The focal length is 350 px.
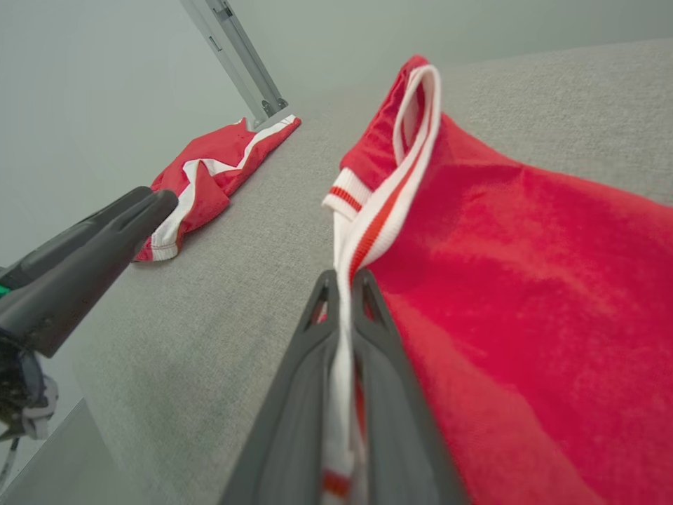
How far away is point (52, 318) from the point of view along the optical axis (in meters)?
0.125

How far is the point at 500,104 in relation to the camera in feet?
0.889

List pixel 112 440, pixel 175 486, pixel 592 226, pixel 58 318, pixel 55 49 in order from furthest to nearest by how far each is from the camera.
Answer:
pixel 55 49 > pixel 112 440 > pixel 175 486 > pixel 592 226 > pixel 58 318

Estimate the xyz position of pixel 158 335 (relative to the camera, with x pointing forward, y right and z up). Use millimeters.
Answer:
(286, -149, -69)

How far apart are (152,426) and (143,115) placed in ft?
2.355

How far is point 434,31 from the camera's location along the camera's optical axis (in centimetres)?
63.6

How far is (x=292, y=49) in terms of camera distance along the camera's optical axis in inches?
33.98

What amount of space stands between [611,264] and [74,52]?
0.871 metres

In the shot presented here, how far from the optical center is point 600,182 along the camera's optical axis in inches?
7.07

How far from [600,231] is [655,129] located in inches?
3.60

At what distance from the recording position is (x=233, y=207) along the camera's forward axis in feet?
1.187

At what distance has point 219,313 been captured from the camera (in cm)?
26.1

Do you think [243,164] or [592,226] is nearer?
[592,226]

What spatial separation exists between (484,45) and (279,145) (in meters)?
0.444

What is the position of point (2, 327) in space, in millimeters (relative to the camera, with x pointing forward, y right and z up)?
(114, -115, -26)

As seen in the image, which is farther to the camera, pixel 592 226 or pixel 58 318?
pixel 592 226

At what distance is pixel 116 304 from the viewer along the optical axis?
0.359 meters

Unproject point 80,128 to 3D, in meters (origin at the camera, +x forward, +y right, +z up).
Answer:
(0.660, -0.505, 0.245)

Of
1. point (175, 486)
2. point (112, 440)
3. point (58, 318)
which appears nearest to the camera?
point (58, 318)

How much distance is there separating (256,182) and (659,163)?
0.323 meters

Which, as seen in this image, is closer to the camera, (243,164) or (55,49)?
(243,164)

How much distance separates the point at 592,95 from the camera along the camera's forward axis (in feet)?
0.762

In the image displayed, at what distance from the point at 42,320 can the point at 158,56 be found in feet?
2.670
